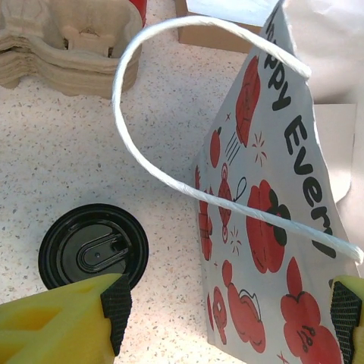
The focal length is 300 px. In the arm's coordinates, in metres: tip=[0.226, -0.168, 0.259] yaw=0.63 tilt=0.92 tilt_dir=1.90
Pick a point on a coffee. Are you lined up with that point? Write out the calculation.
Coffee: pixel (93, 246)
Spot straight below the gripper: (144, 298)
Error right in the picture ≈ -0.055 m
Error up in the picture ≈ 0.043 m
Picture right, in the arm's axes = (cos(yaw), sin(yaw)) = (cos(0.63), sin(0.63)) = (0.808, 0.589)
Picture up, in the arm's axes = (-sin(yaw), cos(yaw)) = (-0.589, 0.808)
Move = error right × picture right + error up × picture up = -0.055 × (0.808, 0.589) + 0.043 × (-0.589, 0.808) = (-0.070, 0.002) m
New position = tip + move = (0.226, -0.168) + (-0.070, 0.002) = (0.156, -0.166) m
Length of the move = √((-0.070)² + 0.002²) = 0.070 m
Lined up (within 0.02 m)? 0.070 ≥ 0.02, so no
